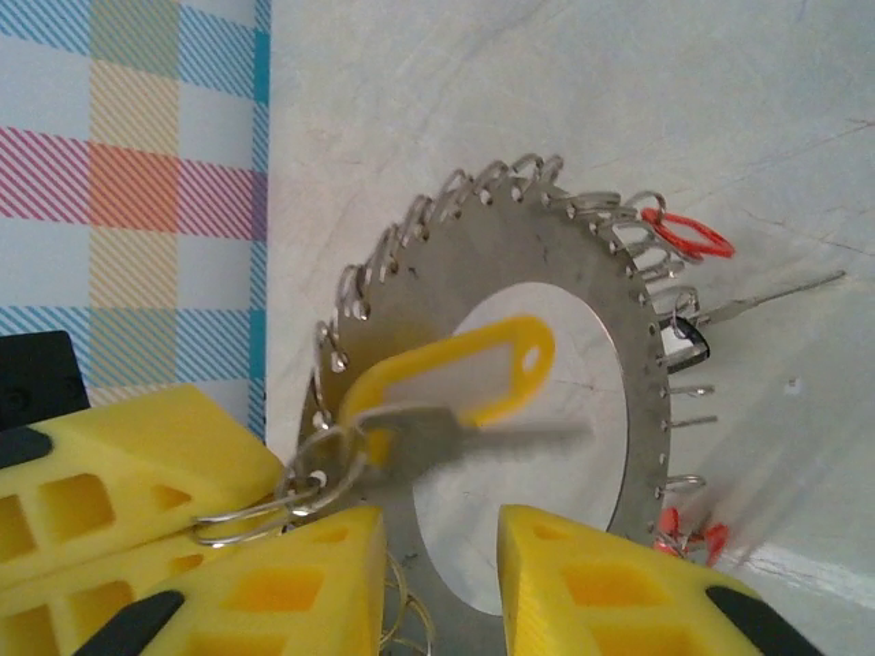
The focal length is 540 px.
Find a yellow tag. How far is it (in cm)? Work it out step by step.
Pixel: (481, 372)
Edge pixels: (435, 342), (459, 417)
Size in pixels = √((459 - 435)² + (417 - 342)²) = 79 px
Physical size ≈ 1.7 cm
Distance from the camera = focal length × physical size / size in pixels = 540 × 1.7 / 79 = 11.6 cm
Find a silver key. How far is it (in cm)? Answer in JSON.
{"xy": [733, 308], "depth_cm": 21.4}
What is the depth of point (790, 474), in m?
0.198
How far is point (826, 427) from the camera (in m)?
0.190
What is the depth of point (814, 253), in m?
0.192
